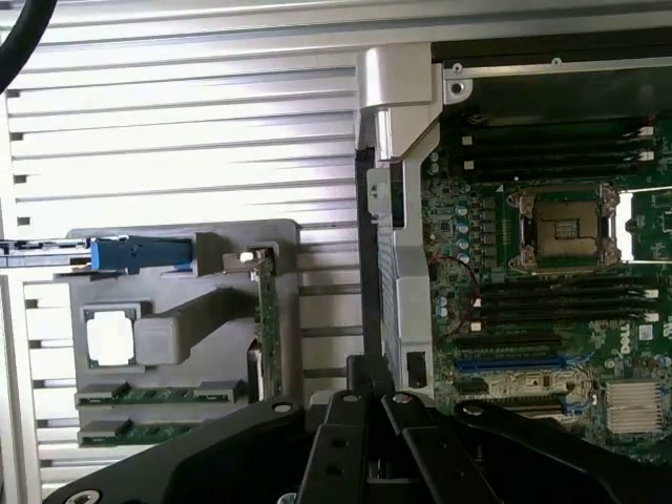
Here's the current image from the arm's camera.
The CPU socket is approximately 7.8 cm in width.
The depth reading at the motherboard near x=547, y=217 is 35.4 cm.
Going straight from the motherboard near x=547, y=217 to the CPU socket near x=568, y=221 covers 1.9 cm.
